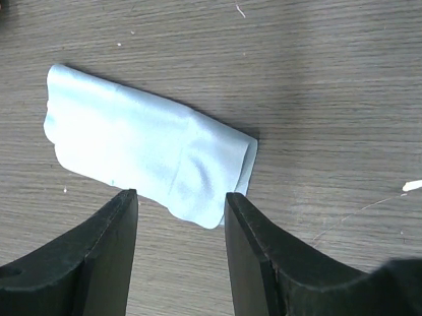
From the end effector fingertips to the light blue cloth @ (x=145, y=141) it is 0.10 metres.
